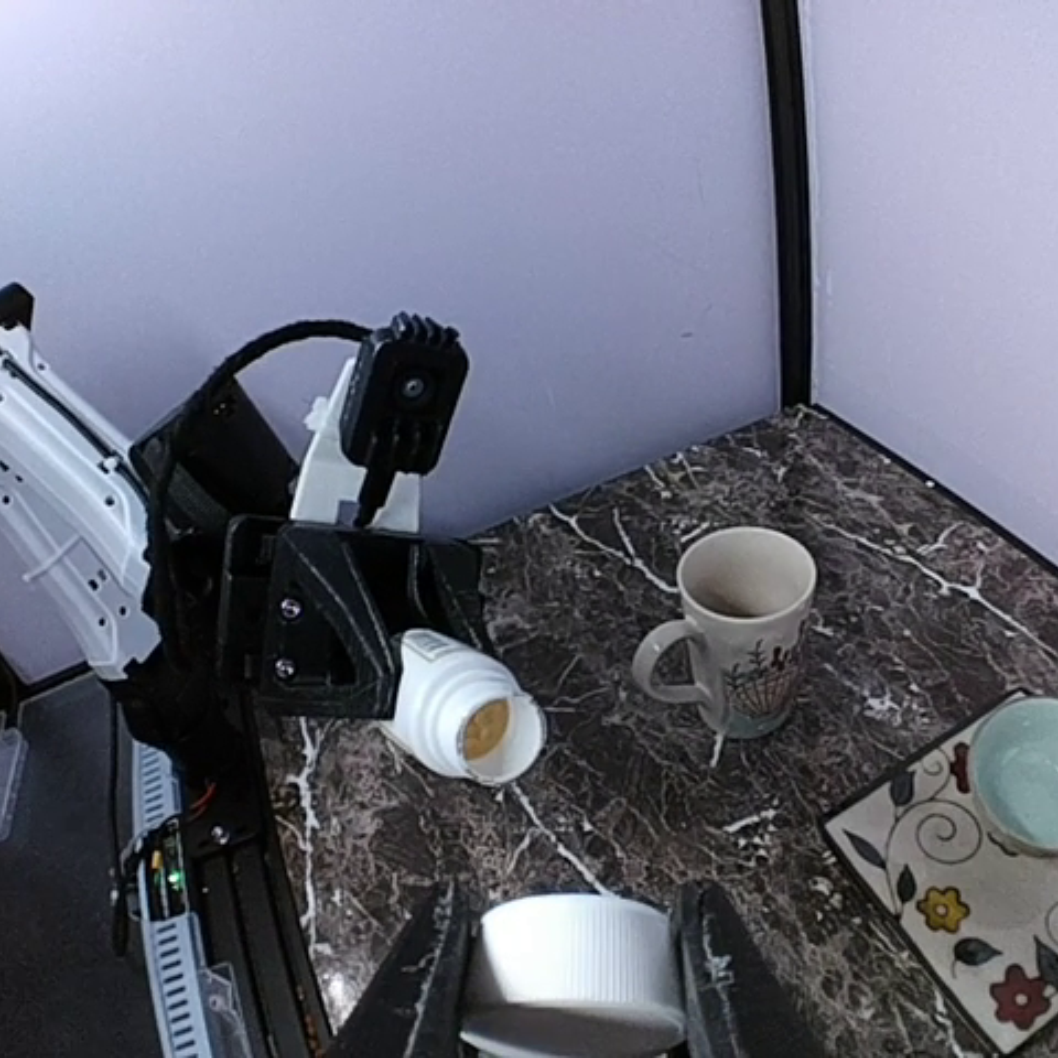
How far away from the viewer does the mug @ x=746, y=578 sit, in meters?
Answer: Approximately 0.52 m.
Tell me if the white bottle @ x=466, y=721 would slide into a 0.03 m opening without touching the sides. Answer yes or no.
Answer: No.
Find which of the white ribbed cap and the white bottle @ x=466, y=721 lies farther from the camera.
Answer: The more distant is the white bottle.
